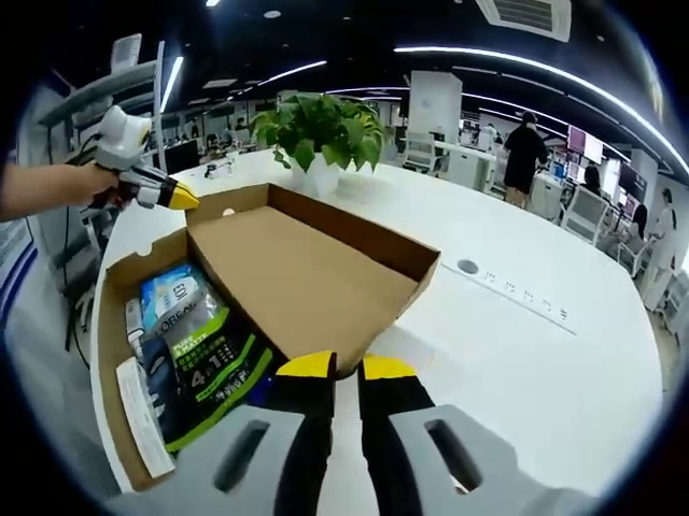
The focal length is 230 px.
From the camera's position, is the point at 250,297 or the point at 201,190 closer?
the point at 250,297

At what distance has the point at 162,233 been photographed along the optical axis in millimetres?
442

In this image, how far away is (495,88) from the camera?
11.428 feet

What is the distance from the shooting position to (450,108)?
408.6 centimetres

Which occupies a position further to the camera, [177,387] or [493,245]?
[493,245]

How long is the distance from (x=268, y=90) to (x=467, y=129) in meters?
5.595

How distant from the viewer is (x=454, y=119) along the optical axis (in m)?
4.293

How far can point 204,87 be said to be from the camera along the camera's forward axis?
385.8 cm

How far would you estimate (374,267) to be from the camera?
23.0 cm

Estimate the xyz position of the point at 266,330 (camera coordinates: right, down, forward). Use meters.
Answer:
(-0.054, 0.053, 0.144)

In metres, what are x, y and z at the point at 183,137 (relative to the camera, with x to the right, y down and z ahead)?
(-4.535, -3.292, 4.528)

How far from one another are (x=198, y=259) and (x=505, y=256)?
21.42 inches

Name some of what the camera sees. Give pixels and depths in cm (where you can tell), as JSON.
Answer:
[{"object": "cardboard shoe box", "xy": [108, 355]}, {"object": "table", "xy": [538, 366]}, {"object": "potted green plant", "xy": [320, 134], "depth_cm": 48.8}, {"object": "socket strip", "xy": [522, 292], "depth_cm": 29.5}]

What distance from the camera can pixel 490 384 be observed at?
0.178 meters

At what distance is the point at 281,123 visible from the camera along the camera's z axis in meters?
0.436

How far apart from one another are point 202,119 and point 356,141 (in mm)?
6791

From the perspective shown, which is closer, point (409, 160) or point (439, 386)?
point (439, 386)

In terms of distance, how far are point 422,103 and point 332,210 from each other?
18.618ft
